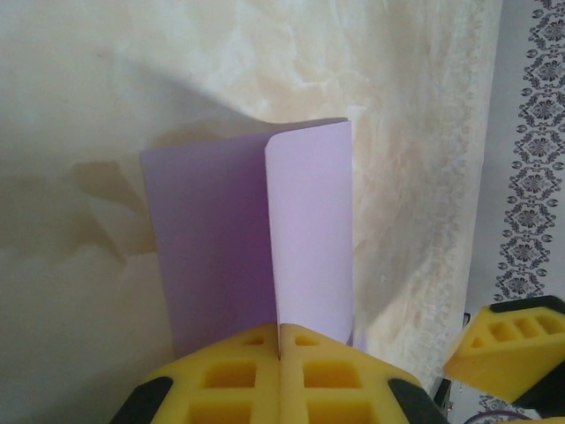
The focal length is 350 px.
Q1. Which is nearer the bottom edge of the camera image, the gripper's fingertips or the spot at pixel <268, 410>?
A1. The spot at pixel <268, 410>.

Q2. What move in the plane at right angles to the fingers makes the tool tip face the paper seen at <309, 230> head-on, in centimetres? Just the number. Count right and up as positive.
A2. (+1.1, +1.1)

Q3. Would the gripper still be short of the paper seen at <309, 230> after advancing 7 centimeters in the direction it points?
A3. No.

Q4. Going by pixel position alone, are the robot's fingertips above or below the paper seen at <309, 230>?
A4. Below.

